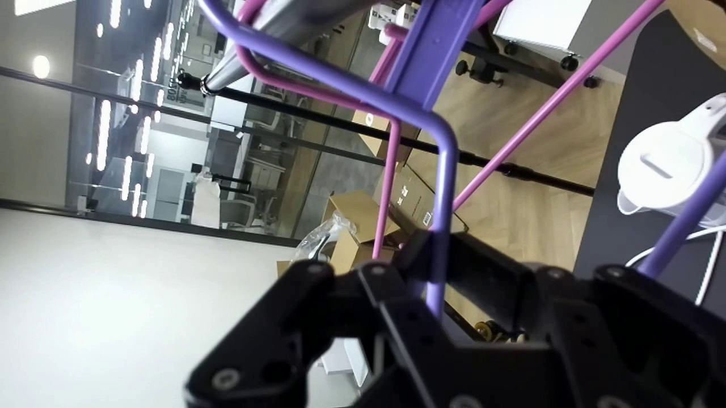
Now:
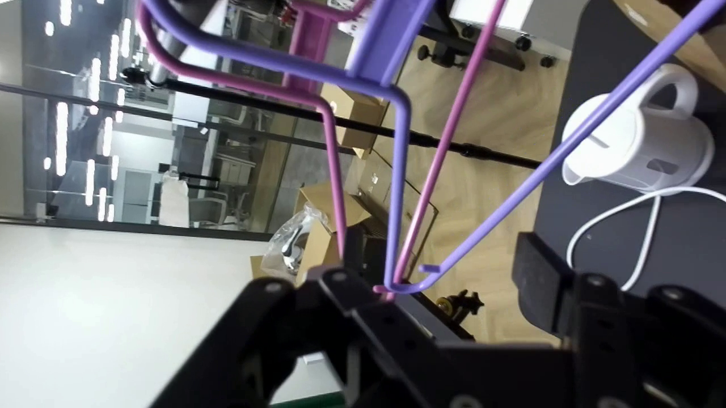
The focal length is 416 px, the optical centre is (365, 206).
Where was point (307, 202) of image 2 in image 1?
[336, 211]
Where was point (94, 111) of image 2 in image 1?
[134, 110]
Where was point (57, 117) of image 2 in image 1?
[101, 114]
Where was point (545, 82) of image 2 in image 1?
[588, 103]
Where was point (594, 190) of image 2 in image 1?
[648, 220]
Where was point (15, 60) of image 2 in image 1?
[66, 59]
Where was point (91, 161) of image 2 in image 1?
[128, 158]
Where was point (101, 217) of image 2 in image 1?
[134, 213]
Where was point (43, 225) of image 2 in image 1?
[83, 217]
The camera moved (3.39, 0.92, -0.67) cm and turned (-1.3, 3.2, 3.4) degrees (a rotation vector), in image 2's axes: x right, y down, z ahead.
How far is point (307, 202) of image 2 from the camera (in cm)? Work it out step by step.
Same point in image 1: (336, 211)
Lens distortion: small
With the camera's turn undone = (336, 211) rotated by (1.3, -3.2, -3.4) degrees = (313, 204)
Shift in x = 313 - 307 = 6 px, too small to triangulate
Depth by eye: about 312.3 cm
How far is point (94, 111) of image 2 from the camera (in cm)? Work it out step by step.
Same point in image 1: (134, 110)
Lens distortion: small
With the camera's turn undone = (134, 110) rotated by (1.3, -3.2, -3.4) degrees = (95, 112)
Shift in x = 95 - 94 = 1 px, too small to triangulate
Depth by eye: about 370.3 cm
